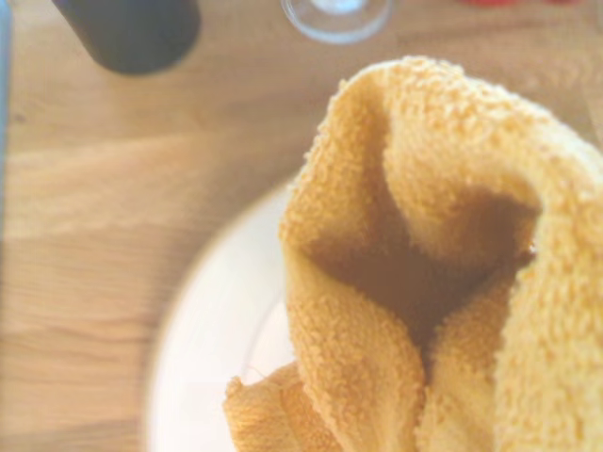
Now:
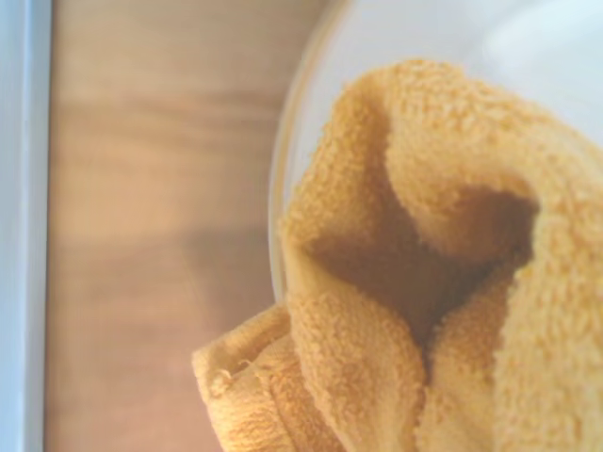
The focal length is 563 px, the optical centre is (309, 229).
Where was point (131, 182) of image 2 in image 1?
[54, 385]
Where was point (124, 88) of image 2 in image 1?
[50, 315]
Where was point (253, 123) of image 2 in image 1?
[143, 335]
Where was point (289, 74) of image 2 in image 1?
[169, 297]
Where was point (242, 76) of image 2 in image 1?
[135, 300]
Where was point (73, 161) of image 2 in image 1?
[13, 372]
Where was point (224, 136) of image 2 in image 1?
[122, 345]
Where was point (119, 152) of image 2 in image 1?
[46, 362]
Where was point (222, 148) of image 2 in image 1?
[120, 355]
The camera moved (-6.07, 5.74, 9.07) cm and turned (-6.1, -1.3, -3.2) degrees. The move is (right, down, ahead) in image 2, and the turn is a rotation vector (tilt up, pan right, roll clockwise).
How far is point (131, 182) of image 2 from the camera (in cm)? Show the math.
In image 1: (54, 385)
Lens distortion: small
With the camera's turn undone = (54, 385) rotated by (6.1, 1.3, 3.2) degrees = (68, 307)
Disparity in y = 307 − 182 = 125 px
Pixels from centre = 307 − 229 = 78 px
Depth = (focal length × move down − pixels from centre × move ahead) / disparity = (563 × 5.74 − 78 × 9.07) / 125 = (3231.62 − 707.46) / 125 = 2524.16 / 125 = 20.2 cm
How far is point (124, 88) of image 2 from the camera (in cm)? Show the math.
In image 1: (50, 315)
Lens distortion: small
With the camera's turn undone = (50, 315) rotated by (6.1, 1.3, 3.2) degrees = (65, 240)
Disparity in y = 240 − 88 = 152 px
Pixels from centre = 240 − 229 = 11 px
Depth = (focal length × move down − pixels from centre × move ahead) / disparity = (563 × 5.74 − 11 × 9.07) / 152 = (3231.62 − 99.77) / 152 = 3131.85 / 152 = 20.6 cm
